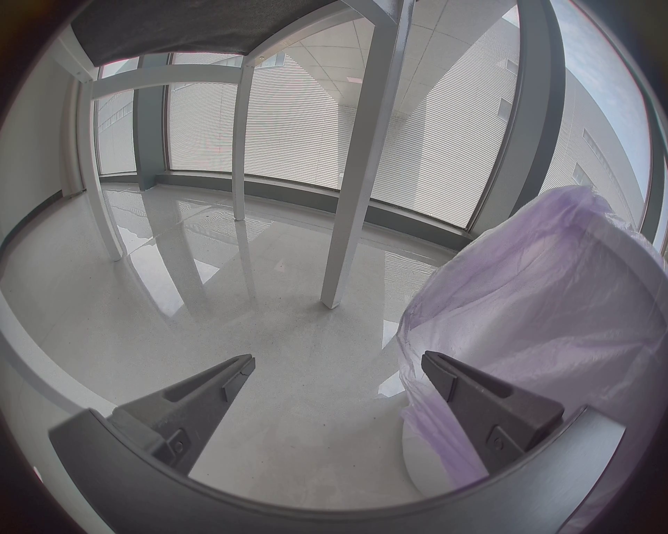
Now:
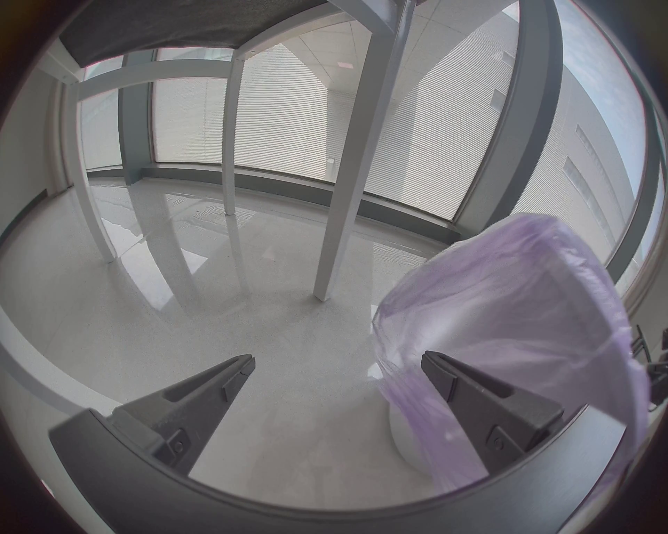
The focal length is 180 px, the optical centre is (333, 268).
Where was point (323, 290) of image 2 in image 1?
[330, 297]
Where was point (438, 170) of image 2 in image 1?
[450, 178]
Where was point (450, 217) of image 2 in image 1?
[463, 225]
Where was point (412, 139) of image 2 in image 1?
[422, 147]
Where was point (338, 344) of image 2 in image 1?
[347, 355]
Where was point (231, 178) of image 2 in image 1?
[240, 183]
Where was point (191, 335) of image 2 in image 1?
[190, 338]
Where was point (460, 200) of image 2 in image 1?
[473, 208]
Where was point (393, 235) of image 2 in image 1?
[405, 244]
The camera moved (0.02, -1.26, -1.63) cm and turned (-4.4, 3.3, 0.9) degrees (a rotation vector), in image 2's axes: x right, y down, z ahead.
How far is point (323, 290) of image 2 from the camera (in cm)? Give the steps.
Same point in image 1: (330, 297)
Lens distortion: small
Corrected for the turn = (330, 297) rotated by (4.4, -3.3, -0.9) degrees = (320, 283)
Shift in y = 283 - 290 = -7 px, too small to triangulate
Depth by eye ≈ 28.2 cm
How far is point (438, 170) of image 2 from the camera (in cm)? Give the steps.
Same point in image 1: (450, 178)
Lens distortion: too large to triangulate
Depth by eye ≈ 50.1 cm
